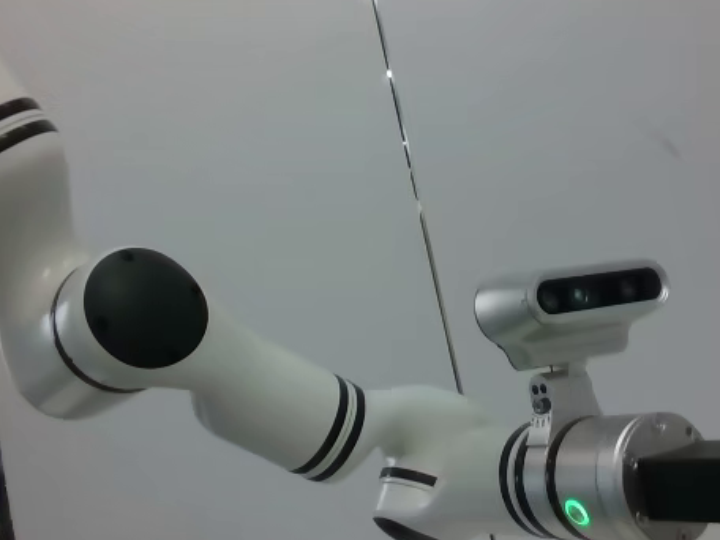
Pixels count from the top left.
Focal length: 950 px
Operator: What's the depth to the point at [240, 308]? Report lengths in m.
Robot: 0.848
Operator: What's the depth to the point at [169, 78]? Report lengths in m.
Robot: 0.874
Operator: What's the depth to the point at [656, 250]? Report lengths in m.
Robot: 0.867
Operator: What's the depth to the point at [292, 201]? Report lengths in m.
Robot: 0.863
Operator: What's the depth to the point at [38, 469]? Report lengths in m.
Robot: 0.822
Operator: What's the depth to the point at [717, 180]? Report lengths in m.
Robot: 0.877
